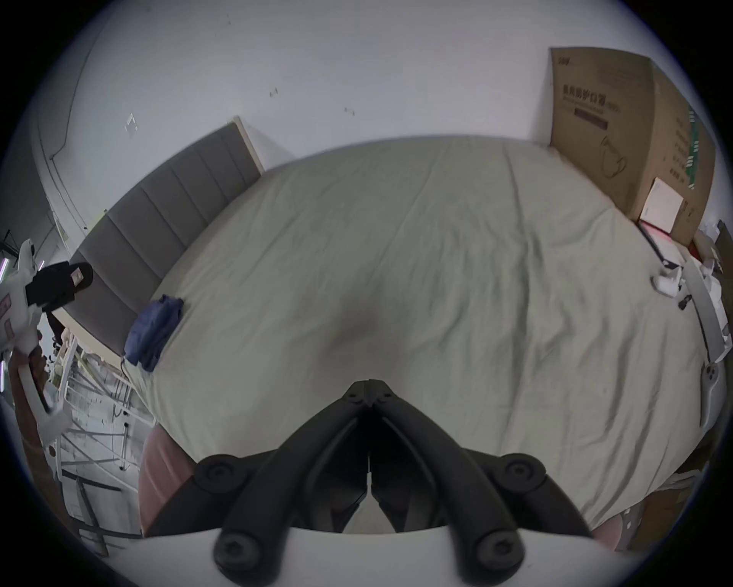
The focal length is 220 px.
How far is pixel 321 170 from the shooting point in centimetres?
69.4

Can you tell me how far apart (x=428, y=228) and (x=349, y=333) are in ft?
0.74

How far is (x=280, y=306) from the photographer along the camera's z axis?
1.080ft

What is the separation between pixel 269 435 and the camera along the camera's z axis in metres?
0.21

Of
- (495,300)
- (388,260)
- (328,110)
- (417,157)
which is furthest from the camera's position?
(328,110)

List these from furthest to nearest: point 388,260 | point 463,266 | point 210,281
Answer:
point 210,281
point 388,260
point 463,266

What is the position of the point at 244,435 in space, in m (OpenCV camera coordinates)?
(-0.157, 0.182, 0.211)

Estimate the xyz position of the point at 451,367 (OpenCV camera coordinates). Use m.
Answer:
(0.093, 0.080, 0.217)

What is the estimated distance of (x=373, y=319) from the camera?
27.6cm

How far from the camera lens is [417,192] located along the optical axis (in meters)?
0.44

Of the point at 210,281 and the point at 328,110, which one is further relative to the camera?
the point at 328,110

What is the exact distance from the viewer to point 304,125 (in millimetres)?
826

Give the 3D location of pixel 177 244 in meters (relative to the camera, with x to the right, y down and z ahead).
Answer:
(-0.726, -0.190, 0.614)

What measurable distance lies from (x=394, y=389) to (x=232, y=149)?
121.1cm

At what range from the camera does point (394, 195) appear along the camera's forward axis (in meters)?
0.45

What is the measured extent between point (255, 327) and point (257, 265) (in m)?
0.17

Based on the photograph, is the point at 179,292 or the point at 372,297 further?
the point at 179,292

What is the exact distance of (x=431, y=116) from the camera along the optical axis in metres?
0.70

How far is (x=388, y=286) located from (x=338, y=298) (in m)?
0.07

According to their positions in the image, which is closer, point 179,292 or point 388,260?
point 388,260

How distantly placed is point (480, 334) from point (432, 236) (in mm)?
185

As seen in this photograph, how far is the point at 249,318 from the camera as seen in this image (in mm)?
330

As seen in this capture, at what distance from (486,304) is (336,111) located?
3.362 ft
